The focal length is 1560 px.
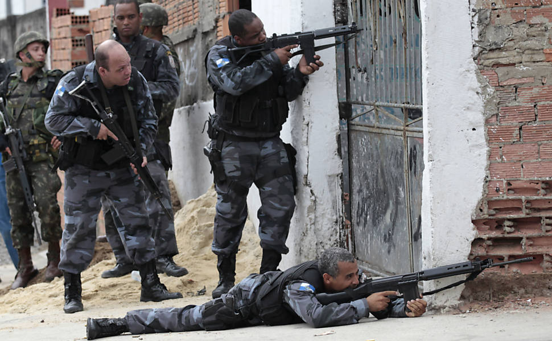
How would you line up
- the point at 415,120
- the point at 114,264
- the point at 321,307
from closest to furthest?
the point at 321,307 < the point at 415,120 < the point at 114,264

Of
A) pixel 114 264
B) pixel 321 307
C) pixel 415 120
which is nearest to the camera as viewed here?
pixel 321 307

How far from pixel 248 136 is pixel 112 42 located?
1.05 meters

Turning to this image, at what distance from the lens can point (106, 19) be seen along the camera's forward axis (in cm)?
1967

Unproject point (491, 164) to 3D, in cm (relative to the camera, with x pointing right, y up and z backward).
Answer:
(107, 3, -773)

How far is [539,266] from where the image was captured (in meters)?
7.77

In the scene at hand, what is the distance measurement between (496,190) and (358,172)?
256 centimetres

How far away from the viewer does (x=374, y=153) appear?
9.79 m

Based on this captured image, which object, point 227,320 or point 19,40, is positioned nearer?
point 227,320

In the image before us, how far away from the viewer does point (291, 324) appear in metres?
7.92

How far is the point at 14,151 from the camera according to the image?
13.4 metres

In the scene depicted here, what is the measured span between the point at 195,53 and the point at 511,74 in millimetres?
8326

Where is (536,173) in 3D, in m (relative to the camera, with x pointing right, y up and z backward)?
(1.28, -0.01, -7.67)

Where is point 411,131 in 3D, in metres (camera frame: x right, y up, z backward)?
(0.76, 0.22, -8.80)

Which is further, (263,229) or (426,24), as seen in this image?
(263,229)

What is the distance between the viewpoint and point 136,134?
9836mm

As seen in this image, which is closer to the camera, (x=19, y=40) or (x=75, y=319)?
(x=75, y=319)

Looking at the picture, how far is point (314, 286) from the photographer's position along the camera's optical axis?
756 cm

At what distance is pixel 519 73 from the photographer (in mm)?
7711

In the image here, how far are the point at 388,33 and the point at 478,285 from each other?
6.55ft

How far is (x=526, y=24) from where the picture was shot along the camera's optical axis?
769 cm

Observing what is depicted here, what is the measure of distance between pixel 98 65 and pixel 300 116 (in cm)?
149

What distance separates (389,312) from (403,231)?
1509mm
